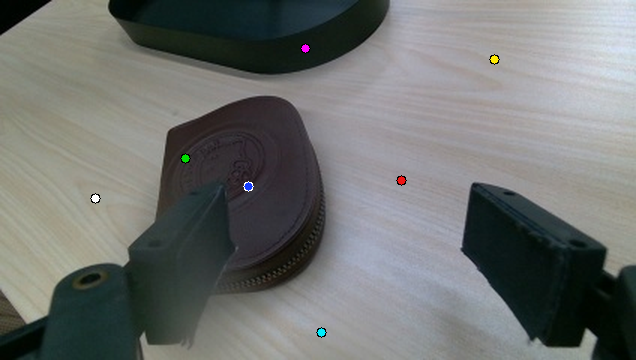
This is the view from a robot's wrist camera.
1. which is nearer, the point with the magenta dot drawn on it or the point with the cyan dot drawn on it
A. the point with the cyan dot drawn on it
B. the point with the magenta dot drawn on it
A. the point with the cyan dot drawn on it
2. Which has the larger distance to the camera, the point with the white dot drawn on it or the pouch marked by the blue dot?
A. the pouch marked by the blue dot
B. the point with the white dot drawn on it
B. the point with the white dot drawn on it
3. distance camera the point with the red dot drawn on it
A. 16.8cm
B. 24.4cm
A. 16.8cm
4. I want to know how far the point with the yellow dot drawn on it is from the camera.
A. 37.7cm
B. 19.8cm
B. 19.8cm
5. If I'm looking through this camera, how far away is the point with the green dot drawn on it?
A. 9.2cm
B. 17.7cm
B. 17.7cm
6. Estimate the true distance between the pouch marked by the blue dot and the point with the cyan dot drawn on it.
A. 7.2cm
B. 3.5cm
A. 7.2cm
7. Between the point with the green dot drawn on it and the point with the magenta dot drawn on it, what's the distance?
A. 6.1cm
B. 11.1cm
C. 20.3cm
B. 11.1cm
